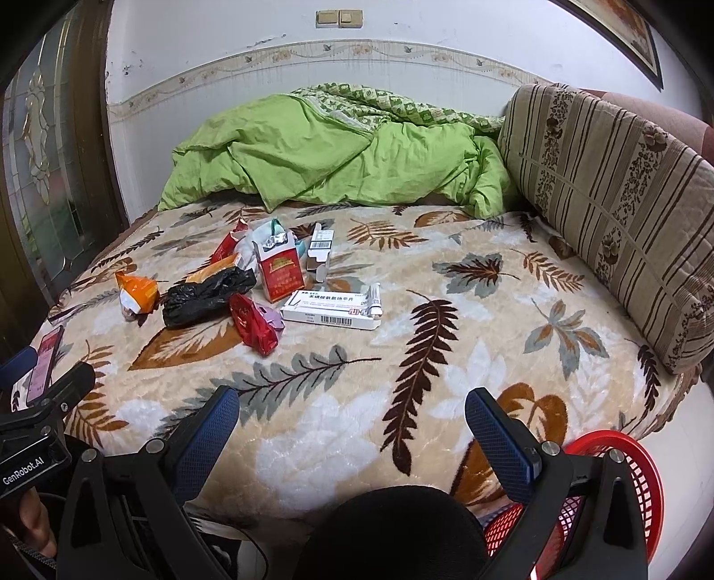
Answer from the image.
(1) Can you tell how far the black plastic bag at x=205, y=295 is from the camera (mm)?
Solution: Around 310 mm.
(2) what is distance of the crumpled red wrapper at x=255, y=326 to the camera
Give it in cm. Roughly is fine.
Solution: Around 26 cm.
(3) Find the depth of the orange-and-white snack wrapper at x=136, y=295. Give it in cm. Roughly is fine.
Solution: Around 31 cm.
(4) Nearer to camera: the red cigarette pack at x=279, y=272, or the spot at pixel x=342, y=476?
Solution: The spot at pixel x=342, y=476.
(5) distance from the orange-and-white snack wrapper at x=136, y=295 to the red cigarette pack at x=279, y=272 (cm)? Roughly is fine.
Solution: Around 22 cm.
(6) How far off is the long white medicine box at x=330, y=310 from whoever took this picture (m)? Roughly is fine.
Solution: Around 0.32 m.
